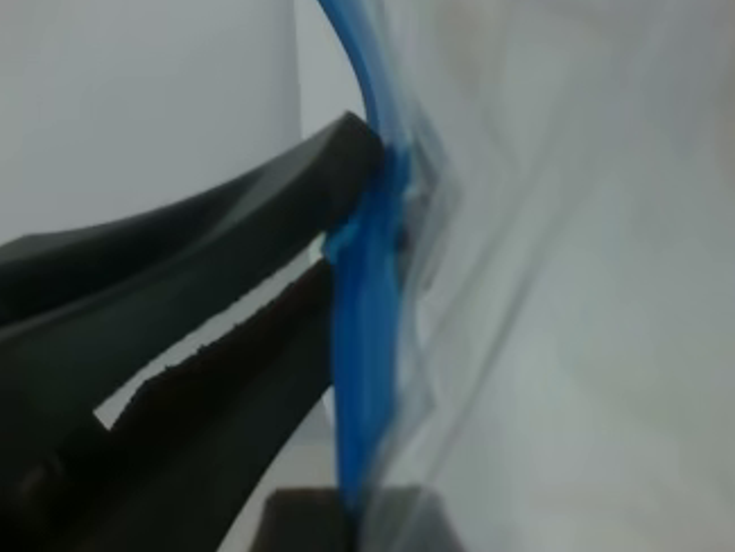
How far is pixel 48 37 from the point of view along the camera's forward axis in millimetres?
759

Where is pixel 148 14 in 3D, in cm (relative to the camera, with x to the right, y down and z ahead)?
(-12.6, -15.0, 77.5)

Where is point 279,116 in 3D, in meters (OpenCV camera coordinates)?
(-0.054, -0.098, 0.830)

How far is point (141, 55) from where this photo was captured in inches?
30.84

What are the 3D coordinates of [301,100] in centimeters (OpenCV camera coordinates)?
(-4.0, -10.7, 82.6)

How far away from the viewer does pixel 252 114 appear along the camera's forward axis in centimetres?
82.3

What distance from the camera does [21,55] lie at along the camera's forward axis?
75.9 cm

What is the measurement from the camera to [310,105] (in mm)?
815

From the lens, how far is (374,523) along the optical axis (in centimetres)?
10.7

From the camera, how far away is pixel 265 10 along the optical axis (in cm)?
80.2

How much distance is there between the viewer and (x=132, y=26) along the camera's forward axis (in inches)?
30.47

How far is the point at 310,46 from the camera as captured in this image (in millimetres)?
795
